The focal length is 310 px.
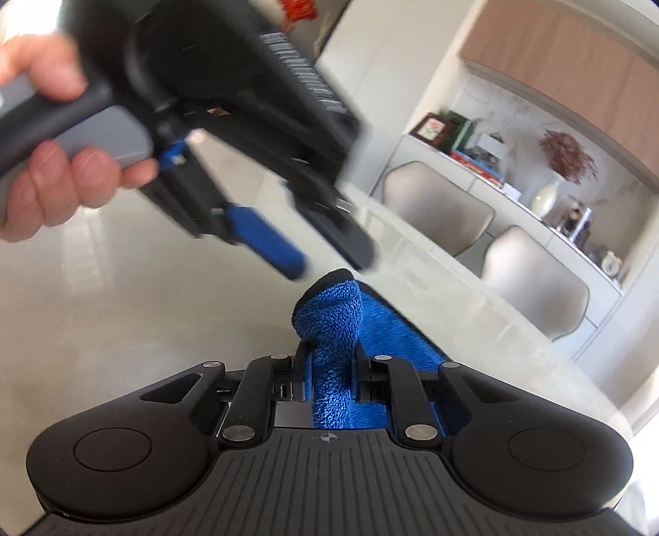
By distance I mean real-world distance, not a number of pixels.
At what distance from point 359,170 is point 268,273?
139.6cm

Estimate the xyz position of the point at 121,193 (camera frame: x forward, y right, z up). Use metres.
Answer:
(0.250, -0.209, 0.079)

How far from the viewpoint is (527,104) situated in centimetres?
123.2

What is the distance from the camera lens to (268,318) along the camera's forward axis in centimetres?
21.5

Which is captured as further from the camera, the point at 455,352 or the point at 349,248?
the point at 455,352

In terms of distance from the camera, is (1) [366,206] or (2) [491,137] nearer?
(1) [366,206]

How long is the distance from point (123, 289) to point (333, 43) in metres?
1.93

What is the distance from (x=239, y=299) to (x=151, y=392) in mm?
151

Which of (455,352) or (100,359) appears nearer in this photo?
(100,359)

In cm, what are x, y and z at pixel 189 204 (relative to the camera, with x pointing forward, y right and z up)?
(14.0, -7.0, 3.4)

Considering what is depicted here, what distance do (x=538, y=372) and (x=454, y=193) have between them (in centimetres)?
90.1

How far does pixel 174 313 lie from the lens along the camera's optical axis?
0.18 m

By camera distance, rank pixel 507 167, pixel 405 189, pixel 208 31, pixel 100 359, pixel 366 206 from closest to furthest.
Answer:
pixel 208 31, pixel 100 359, pixel 366 206, pixel 405 189, pixel 507 167

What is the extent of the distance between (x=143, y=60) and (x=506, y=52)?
167.1cm

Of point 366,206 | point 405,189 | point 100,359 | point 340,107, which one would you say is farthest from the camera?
point 405,189

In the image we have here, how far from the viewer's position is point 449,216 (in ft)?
3.57

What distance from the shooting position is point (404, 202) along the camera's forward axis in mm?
1181

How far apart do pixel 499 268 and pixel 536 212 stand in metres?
0.46

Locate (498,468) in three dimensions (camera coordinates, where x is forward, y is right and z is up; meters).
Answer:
(0.041, 0.030, -0.035)

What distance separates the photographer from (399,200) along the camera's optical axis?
3.896 feet

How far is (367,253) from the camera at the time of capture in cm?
13.4

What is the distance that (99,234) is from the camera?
19.3 centimetres

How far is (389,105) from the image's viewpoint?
137.4cm
